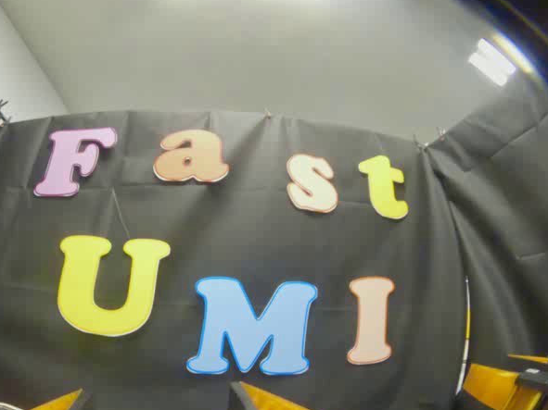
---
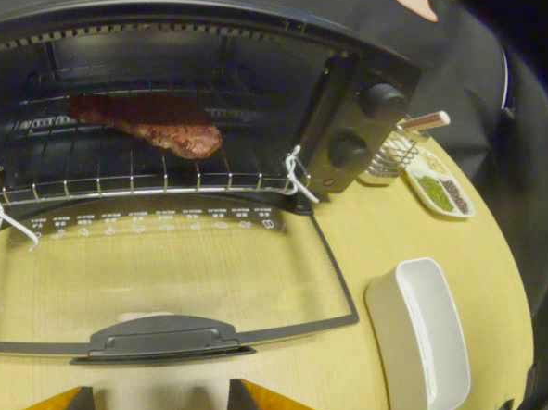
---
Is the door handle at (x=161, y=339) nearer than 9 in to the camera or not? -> Yes.
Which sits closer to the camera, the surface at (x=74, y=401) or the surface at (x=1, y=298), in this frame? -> The surface at (x=74, y=401).
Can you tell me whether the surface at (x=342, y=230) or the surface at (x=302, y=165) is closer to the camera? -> The surface at (x=302, y=165).
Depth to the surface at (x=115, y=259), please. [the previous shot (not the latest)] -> About 30.1 in.
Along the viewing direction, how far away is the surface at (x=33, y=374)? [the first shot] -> About 19.8 in.
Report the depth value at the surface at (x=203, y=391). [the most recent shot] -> About 6.1 in.
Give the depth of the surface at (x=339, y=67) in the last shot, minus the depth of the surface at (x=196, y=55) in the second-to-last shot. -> -76.3 in.
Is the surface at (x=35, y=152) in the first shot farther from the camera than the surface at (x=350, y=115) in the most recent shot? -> Yes.
